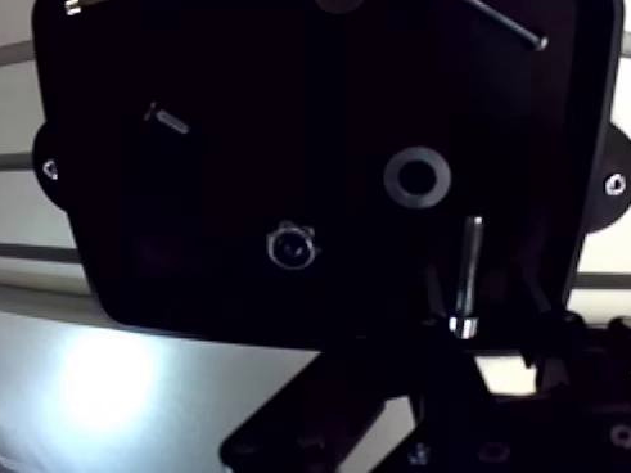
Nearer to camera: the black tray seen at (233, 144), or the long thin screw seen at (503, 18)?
the long thin screw
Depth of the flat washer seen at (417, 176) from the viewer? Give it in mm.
about 170 mm
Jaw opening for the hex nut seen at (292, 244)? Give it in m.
about 0.020 m
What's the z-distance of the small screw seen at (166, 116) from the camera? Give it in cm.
about 15.7 cm
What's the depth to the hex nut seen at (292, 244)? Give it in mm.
about 179 mm
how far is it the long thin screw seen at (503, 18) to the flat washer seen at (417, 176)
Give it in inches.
about 2.4 in
